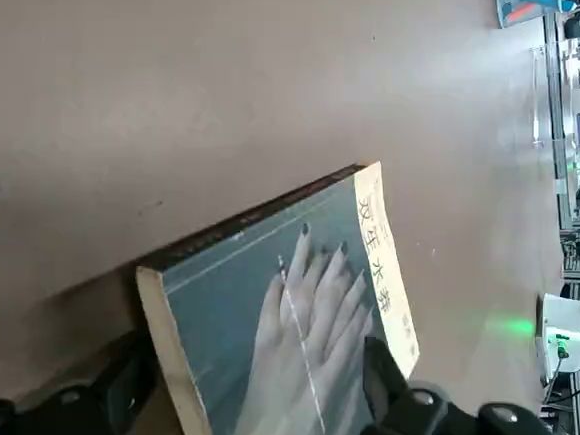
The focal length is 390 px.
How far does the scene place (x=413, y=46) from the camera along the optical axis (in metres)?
0.40

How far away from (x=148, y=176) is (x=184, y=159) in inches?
0.80

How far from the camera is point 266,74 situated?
0.22 metres

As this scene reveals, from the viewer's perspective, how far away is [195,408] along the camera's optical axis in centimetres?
13.3

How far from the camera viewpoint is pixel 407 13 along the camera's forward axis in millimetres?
392

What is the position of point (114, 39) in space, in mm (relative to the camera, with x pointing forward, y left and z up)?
(150, 69, 70)

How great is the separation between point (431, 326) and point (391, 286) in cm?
14.6

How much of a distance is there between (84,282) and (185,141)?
73 mm

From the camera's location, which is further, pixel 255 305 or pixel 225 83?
pixel 225 83

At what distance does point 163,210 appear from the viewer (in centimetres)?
16.4

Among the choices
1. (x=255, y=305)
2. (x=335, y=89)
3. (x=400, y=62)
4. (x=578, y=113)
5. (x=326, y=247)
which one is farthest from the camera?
(x=578, y=113)

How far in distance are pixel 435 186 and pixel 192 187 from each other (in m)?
0.33

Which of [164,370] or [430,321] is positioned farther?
[430,321]

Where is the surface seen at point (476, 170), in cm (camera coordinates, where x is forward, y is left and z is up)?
(57.8, -27.6, 7.0)

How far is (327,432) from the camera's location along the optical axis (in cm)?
19.8

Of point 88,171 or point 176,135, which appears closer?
point 88,171

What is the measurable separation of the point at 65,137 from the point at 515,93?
38.94 inches

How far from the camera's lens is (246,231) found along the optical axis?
0.531ft

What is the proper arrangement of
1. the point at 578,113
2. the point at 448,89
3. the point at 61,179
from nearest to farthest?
the point at 61,179, the point at 448,89, the point at 578,113

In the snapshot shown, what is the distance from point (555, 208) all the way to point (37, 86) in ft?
5.74

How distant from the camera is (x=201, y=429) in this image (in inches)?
5.30

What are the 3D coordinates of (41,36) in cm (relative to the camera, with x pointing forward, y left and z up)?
(12.9, 8.5, 6.2)

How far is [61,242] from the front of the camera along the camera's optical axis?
0.13m
